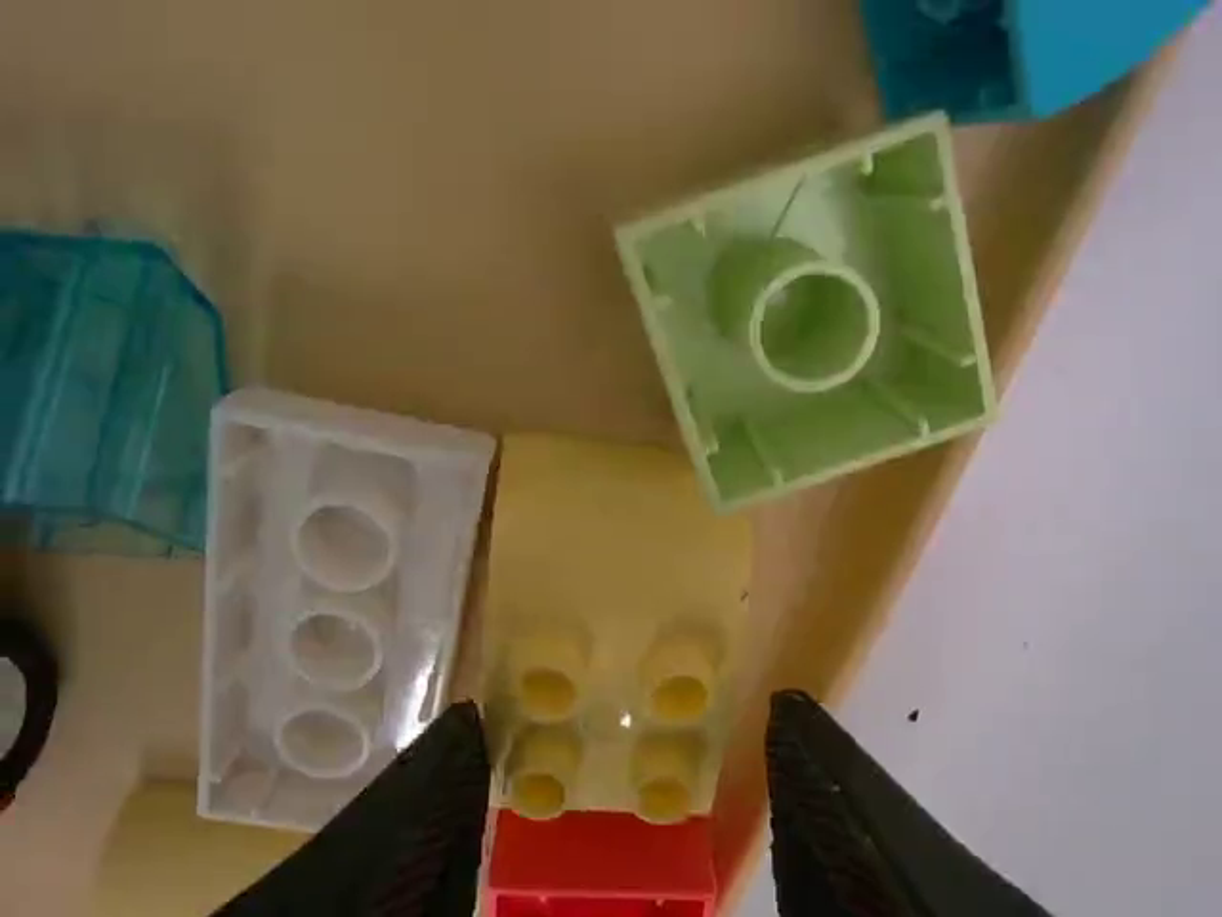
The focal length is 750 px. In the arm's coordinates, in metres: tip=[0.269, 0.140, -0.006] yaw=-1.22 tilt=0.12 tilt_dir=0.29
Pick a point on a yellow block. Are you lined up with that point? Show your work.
Yellow block: at (611, 518)
Spot straight below the gripper: (631, 736)
Offset right in the image ≈ -0.003 m
Offset up in the image ≈ 0.030 m
Image right, in the arm's axes = (cos(yaw), sin(yaw)) = (cos(-1.22), sin(-1.22)) = (0.344, -0.939)
Image up, in the arm's axes = (-sin(yaw), cos(yaw)) = (0.939, 0.344)
Move = offset right × image right + offset up × image up = -0.003 × (0.344, -0.939) + 0.030 × (0.939, 0.344) = (0.027, 0.013) m
New position = tip + move = (0.269, 0.140) + (0.027, 0.013) = (0.296, 0.153) m
Length of the move = √(0.027² + 0.013²) = 0.030 m
Lined up (within 0.02 m)? 0.030 ≥ 0.02, so no
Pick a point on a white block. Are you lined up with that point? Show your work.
White block: at (335, 612)
Spot straight below the gripper: (631, 736)
Offset right in the image ≈ -0.040 m
Offset up in the image ≈ 0.013 m
Image right, in the arm's axes = (cos(yaw), sin(yaw)) = (cos(-1.22), sin(-1.22)) = (0.344, -0.939)
Image up, in the arm's axes = (-sin(yaw), cos(yaw)) = (0.939, 0.344)
Move = offset right × image right + offset up × image up = -0.040 × (0.344, -0.939) + 0.013 × (0.939, 0.344) = (-0.002, 0.042) m
New position = tip + move = (0.269, 0.140) + (-0.002, 0.042) = (0.267, 0.182) m
Length of the move = √((-0.002)² + 0.042²) = 0.042 m
Lined up (within 0.02 m)? 0.042 ≥ 0.02, so no
